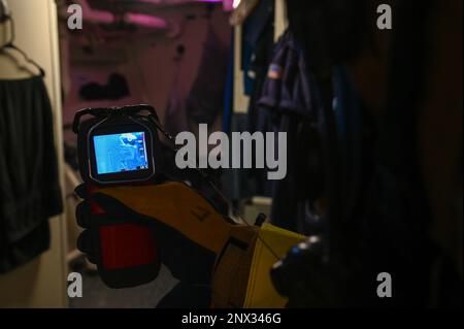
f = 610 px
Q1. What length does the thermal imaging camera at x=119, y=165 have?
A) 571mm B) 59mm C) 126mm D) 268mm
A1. D

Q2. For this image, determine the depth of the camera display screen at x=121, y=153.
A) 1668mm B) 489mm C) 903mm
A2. C

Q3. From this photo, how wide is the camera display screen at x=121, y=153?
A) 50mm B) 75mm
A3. B

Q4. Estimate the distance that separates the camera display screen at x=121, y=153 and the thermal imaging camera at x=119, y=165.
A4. 19mm

